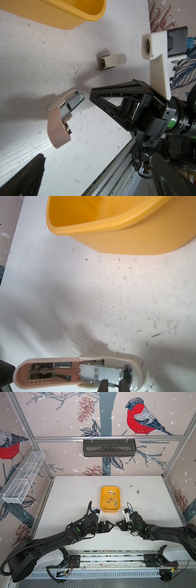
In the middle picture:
fingers to the stapler at (49, 371) how far
Answer:
about 6.8 cm
